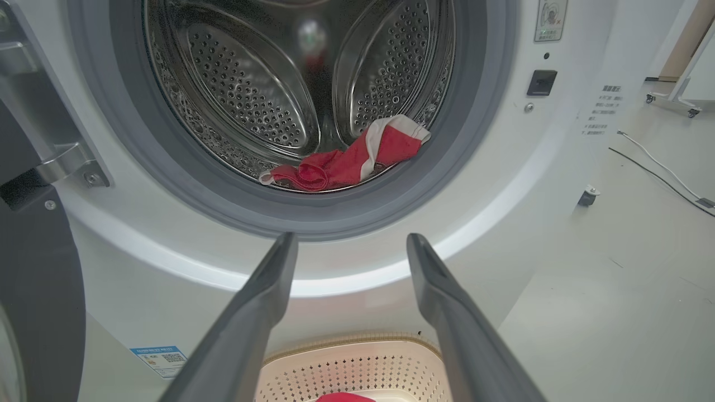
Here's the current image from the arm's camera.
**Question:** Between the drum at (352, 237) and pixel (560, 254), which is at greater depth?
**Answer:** pixel (560, 254)

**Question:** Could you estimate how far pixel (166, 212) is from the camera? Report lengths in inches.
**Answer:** 10.0 inches

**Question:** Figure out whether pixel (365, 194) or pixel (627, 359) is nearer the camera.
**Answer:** pixel (365, 194)

